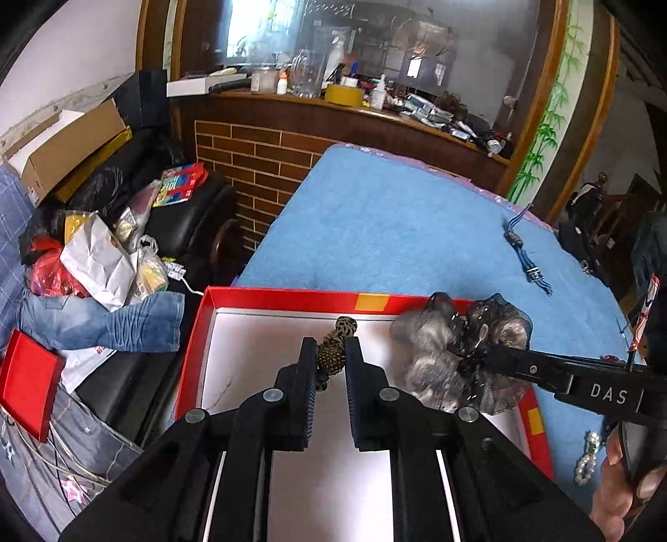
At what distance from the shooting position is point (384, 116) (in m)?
0.58

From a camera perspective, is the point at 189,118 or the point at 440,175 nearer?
the point at 440,175

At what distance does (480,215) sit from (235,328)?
1.560 ft

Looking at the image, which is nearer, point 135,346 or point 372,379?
point 372,379

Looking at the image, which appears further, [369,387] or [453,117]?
[453,117]

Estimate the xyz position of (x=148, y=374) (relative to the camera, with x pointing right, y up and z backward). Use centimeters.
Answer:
(-45.8, -23.8, -48.8)

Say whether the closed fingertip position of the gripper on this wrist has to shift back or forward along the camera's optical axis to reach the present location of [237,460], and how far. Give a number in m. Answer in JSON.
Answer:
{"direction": "back", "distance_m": 0.081}

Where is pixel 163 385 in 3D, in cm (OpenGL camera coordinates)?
(-45.0, -28.3, -53.4)

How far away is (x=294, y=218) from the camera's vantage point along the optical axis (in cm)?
31.0

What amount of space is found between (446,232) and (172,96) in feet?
3.28

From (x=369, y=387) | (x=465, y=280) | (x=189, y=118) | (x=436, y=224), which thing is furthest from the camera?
(x=189, y=118)

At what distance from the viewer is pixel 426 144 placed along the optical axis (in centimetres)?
61.2

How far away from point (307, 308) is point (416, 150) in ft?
2.09

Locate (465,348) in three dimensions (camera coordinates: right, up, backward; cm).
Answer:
(8.9, -4.6, -14.9)

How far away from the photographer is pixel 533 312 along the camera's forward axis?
273mm

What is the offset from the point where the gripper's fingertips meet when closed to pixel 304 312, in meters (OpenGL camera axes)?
(-0.020, 0.009, -0.066)

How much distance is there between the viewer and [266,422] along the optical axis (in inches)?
2.62

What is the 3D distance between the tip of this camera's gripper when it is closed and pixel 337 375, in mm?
51

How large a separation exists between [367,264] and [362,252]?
20mm

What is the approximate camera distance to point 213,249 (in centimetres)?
79.7

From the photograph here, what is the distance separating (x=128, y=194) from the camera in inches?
21.74

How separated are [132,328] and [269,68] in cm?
79.5

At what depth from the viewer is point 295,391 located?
0.271 feet

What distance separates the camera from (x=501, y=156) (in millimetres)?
597

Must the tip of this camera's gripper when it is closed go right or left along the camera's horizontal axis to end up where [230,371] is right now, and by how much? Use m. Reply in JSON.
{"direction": "left", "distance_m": 0.069}

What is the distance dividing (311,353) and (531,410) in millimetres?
205

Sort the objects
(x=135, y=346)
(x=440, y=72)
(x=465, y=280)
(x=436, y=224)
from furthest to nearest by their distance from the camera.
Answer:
(x=440, y=72) → (x=135, y=346) → (x=436, y=224) → (x=465, y=280)
